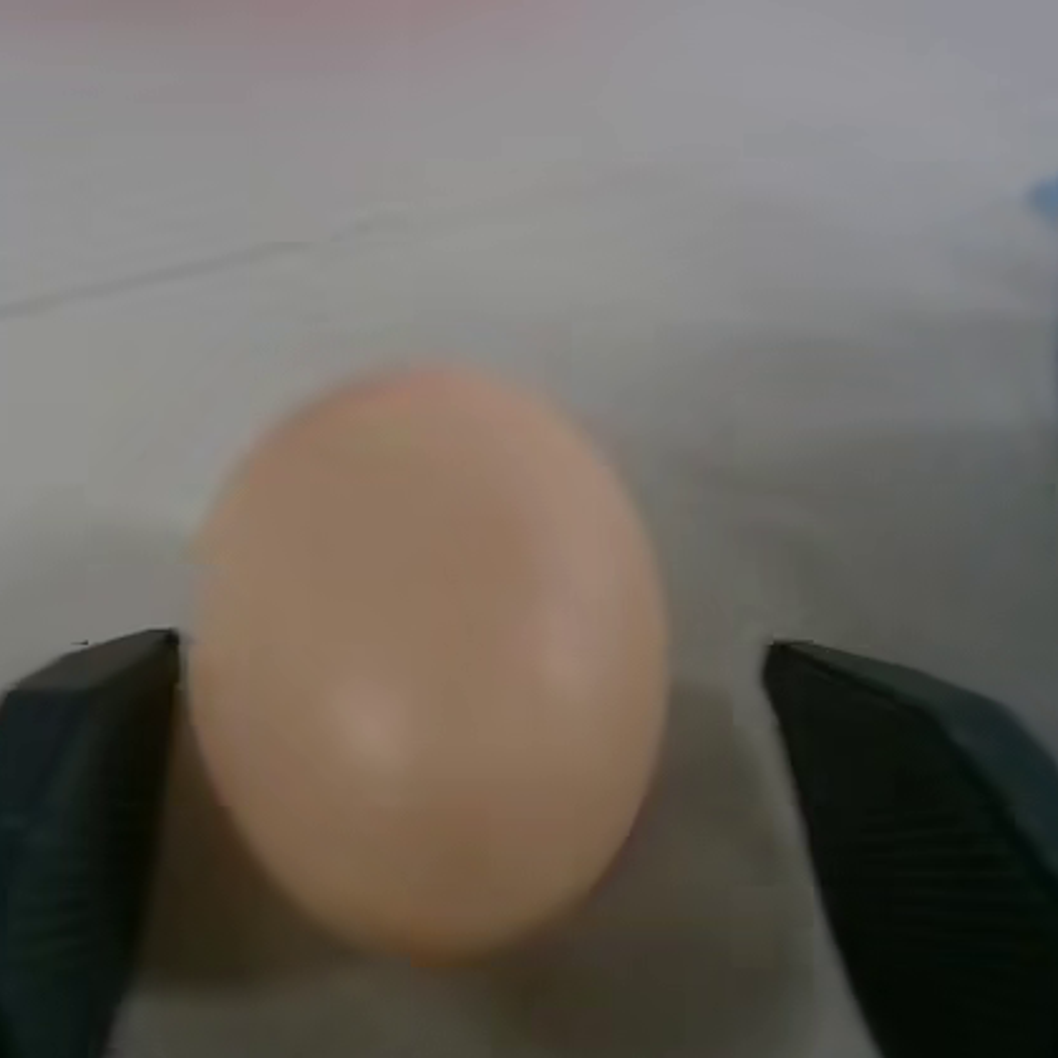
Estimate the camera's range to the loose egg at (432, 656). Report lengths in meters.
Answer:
0.071 m
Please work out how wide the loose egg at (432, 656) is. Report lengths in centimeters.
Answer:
3.9 cm
